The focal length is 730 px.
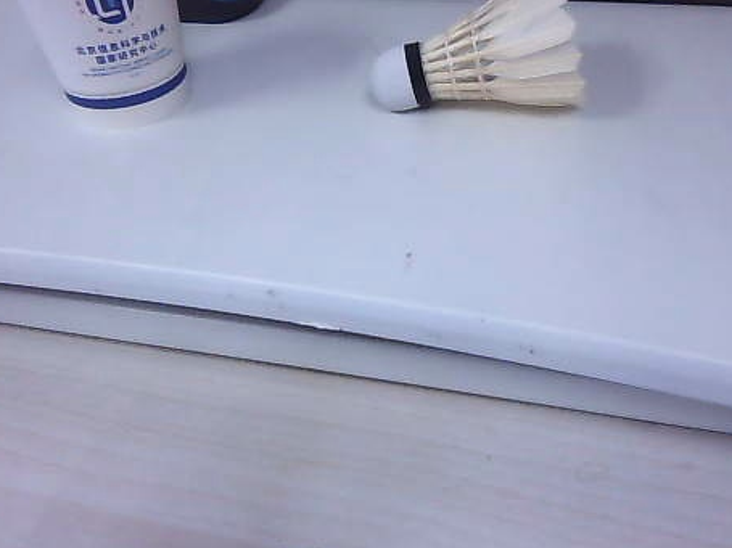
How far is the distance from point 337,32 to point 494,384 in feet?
0.76

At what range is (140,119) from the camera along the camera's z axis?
1.085 feet

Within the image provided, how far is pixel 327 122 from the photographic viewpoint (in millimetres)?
325

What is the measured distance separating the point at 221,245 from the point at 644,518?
177mm

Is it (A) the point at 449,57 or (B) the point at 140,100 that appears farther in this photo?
(B) the point at 140,100

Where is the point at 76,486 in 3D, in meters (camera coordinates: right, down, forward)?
(-0.106, 0.078, 0.270)

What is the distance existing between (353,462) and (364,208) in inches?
3.76

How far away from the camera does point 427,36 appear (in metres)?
0.39

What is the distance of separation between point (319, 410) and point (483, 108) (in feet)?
0.49

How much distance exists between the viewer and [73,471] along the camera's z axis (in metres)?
0.28

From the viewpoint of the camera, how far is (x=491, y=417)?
0.925 feet

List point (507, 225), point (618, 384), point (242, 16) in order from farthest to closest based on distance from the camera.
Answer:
point (242, 16) → point (507, 225) → point (618, 384)

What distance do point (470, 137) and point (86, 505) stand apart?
20.6 cm

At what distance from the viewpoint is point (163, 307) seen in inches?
10.51

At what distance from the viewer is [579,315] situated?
0.767 feet

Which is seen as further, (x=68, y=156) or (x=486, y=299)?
(x=68, y=156)

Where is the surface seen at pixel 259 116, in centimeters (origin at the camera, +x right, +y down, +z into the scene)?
(-4.8, -7.2, 33.5)

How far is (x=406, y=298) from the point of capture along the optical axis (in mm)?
243

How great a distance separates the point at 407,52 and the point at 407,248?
0.10 meters

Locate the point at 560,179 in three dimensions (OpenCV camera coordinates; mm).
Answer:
(75, -36, 280)

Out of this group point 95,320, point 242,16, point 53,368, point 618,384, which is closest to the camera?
point 618,384

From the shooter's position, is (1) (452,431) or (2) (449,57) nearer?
(1) (452,431)

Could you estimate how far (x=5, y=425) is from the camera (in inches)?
11.54
